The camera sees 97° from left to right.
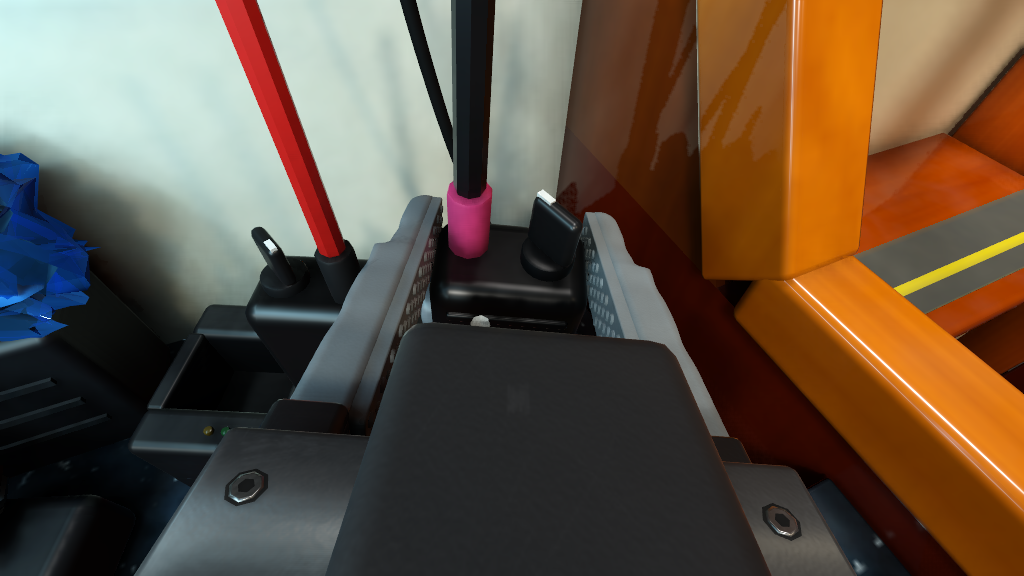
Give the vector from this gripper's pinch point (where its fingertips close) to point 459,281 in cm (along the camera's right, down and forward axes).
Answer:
(-1.6, 2.1, -3.0)

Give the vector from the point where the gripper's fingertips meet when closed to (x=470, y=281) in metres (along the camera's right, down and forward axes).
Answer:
(-0.013, 0.021, -0.030)

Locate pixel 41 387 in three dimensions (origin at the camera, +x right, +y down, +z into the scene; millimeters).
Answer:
(-221, 47, 213)

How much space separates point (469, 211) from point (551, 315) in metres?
0.041

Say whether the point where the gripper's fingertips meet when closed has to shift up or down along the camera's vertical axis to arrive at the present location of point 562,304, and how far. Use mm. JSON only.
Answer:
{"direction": "down", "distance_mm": 28}

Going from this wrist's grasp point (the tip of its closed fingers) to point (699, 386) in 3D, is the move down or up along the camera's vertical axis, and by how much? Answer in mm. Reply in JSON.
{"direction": "down", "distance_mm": 43}

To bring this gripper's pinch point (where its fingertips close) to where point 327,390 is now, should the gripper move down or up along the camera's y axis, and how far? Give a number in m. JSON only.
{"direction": "down", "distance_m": 0.041}

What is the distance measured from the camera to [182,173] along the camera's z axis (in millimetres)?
238

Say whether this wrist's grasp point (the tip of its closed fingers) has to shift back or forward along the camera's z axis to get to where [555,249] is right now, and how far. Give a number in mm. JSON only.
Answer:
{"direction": "back", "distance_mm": 34}

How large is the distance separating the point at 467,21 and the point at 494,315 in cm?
8.0

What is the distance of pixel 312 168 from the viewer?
127 mm

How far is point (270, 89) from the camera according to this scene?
0.108 m

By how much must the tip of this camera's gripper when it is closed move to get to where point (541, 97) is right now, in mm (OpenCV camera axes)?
(19, -100, 128)

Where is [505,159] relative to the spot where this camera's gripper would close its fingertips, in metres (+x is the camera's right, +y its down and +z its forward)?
(-0.005, -0.067, 0.153)

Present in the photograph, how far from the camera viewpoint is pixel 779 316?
0.187 metres

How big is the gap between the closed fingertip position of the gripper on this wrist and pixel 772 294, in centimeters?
11.2

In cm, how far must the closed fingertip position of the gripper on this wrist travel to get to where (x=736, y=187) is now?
9.6

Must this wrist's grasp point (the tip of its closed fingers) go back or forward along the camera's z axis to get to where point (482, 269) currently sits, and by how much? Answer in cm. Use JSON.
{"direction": "back", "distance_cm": 2.7}

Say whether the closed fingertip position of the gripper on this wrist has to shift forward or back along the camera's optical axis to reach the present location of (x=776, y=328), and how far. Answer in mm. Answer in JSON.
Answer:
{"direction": "forward", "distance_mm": 23}
